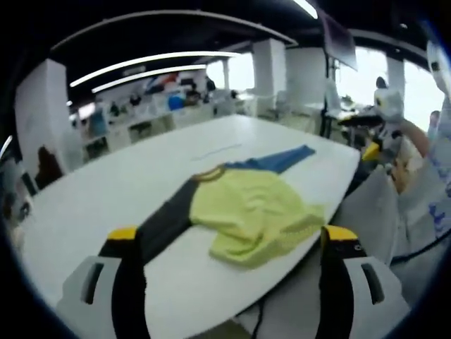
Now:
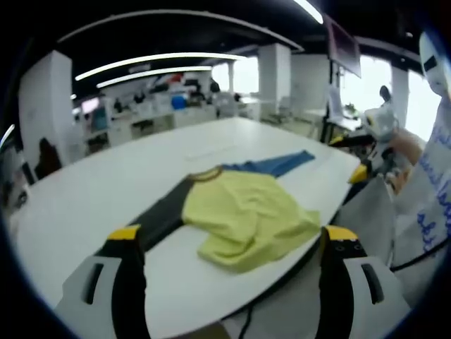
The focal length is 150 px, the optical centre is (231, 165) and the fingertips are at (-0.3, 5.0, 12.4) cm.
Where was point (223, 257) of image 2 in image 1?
[233, 254]
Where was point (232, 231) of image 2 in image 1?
[240, 229]
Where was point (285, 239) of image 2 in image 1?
[292, 234]
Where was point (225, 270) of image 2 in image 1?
[235, 267]
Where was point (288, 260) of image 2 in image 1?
[296, 254]
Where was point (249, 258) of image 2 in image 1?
[259, 254]
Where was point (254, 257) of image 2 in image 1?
[263, 252]
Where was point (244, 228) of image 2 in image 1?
[251, 225]
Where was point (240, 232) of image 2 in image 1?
[248, 229]
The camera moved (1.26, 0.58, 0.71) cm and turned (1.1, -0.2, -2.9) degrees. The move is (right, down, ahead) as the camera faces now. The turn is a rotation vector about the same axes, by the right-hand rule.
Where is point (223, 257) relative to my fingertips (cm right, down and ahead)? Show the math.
In image 1: (233, 254)
Lens distortion: too large to triangulate
Depth by eye ≈ 25.6 cm
Right of the camera ≈ -1.6 cm
Down from the camera ≈ 18.2 cm
Offset = (right, down, depth) − fingertips = (-1.6, 18.2, 25.6) − (-0.3, 5.0, 12.4) = (-1.3, 13.2, 13.2) cm
If I closed now, would that point be between the fingertips? no
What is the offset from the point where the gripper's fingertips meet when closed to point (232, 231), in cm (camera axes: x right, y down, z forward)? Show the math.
In image 1: (240, 229)
Lens distortion: small
Corrected for the turn = (240, 229) rotated by (-1.1, 0.2, 2.9) degrees = (237, 233)
Parallax in x = 237 − 232 = 5 px, too small to triangulate
Depth by eye ≈ 30.9 cm
Right of the camera ≈ 0.2 cm
Down from the camera ≈ 14.6 cm
Offset = (right, down, depth) − fingertips = (0.2, 14.6, 30.9) − (-0.3, 5.0, 12.4) = (0.5, 9.6, 18.5) cm
If I closed now, would that point be between the fingertips? no
